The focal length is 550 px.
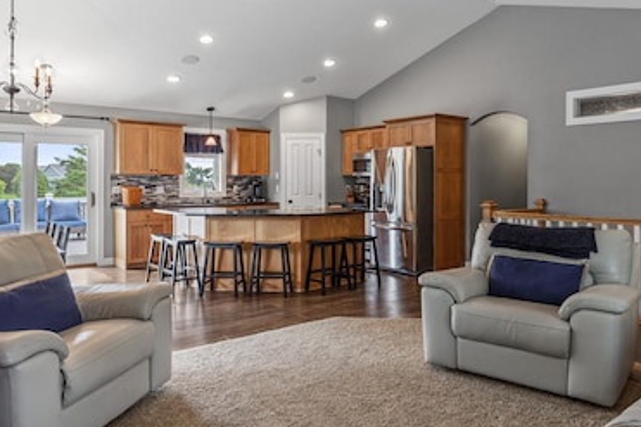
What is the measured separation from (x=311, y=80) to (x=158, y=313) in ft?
18.4

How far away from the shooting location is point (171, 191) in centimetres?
910

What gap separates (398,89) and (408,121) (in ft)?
3.34

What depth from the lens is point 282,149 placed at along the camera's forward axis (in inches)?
370

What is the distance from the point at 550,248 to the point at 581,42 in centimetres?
341

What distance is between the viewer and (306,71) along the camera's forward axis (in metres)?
7.76

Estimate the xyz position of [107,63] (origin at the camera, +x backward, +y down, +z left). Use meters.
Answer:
(-6.78, -1.83, 2.55)

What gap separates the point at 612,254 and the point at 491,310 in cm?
86

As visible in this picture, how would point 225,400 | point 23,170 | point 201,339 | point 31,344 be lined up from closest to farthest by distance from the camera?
point 31,344, point 225,400, point 201,339, point 23,170

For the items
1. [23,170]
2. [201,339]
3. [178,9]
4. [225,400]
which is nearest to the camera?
[225,400]

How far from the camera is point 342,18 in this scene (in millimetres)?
6317

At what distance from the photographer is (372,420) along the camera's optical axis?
2.82m

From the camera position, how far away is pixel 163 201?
8.96 metres

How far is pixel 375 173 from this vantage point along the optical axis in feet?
25.6

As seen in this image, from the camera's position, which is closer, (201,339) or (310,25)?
(201,339)

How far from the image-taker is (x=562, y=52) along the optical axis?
19.4 ft

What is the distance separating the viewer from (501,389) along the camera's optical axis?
316cm

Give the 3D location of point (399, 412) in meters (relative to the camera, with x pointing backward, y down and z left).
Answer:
(-2.91, 1.03, -0.42)

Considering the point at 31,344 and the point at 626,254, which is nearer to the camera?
the point at 31,344

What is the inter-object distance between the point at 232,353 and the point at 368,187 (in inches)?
208

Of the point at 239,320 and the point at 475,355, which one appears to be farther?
the point at 239,320

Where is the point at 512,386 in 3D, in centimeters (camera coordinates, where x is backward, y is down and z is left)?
(-320, 100, -113)

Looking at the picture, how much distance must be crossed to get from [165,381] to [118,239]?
5.54 m
